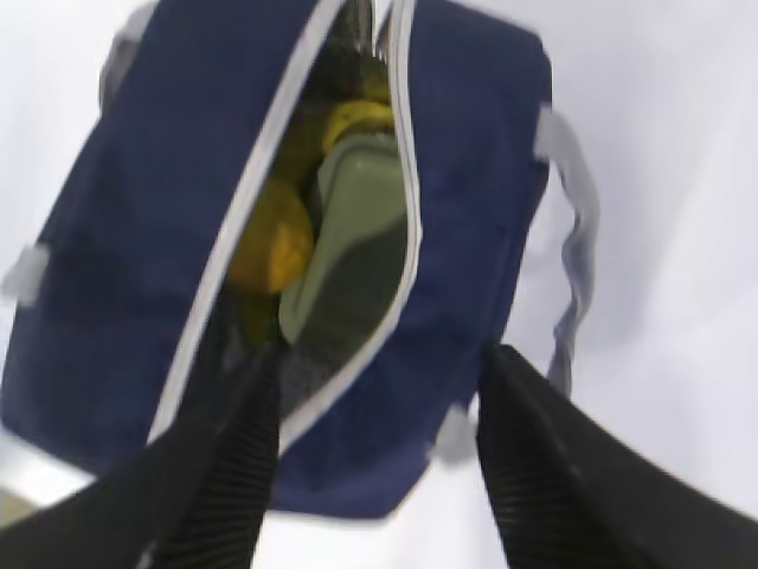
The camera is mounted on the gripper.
lateral delta fingertips to the navy fabric seen at column 130, row 234
(Unit: cm) Use signs: + is right. -8.3
What is the projected distance from the fingertips to the navy fabric seen at column 130, row 234 along the approach direction? (Unit: cm) 9.2
